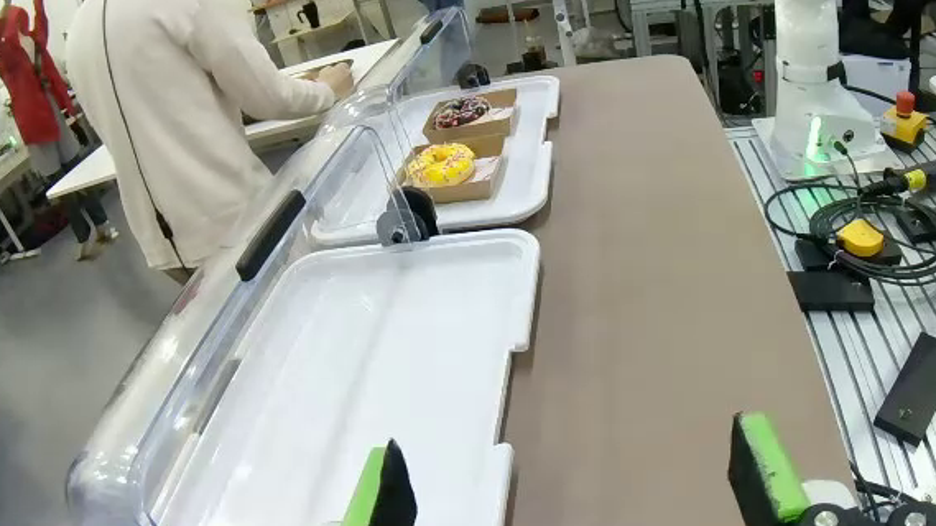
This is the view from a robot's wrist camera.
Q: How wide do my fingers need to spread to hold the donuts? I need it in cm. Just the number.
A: 9.5
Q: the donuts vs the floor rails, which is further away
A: donuts
